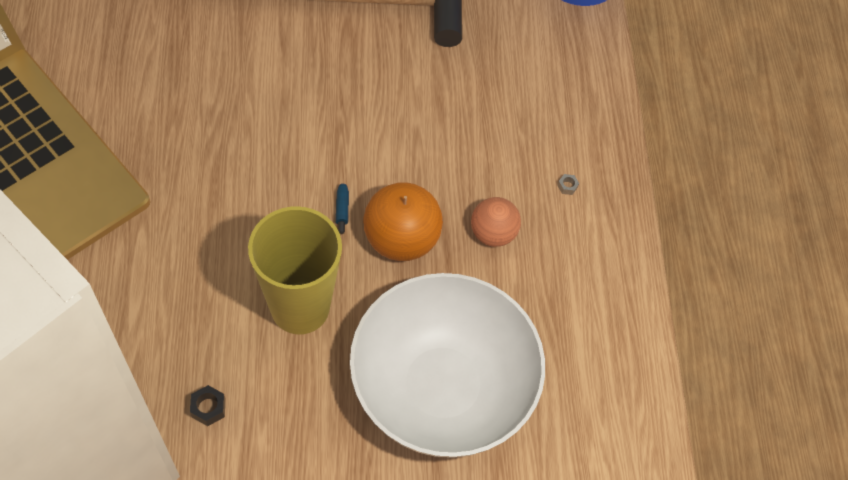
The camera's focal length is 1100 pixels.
Which is more close to camera, point x=767, y=324 or the nut near x=203, y=396?
the nut near x=203, y=396
From the camera, how far is the ball near x=496, y=221?
919 millimeters
Tell me how far into the scene point x=60, y=226 sits, measured from the camera.
922 millimeters
Which one is deeper in the image, point x=292, y=302 or point x=88, y=452?
point x=292, y=302
What's the z-distance of the cup near x=296, y=260 from the camera?
892 millimeters
Please report the distance between the lens and point x=424, y=439.
851 millimeters
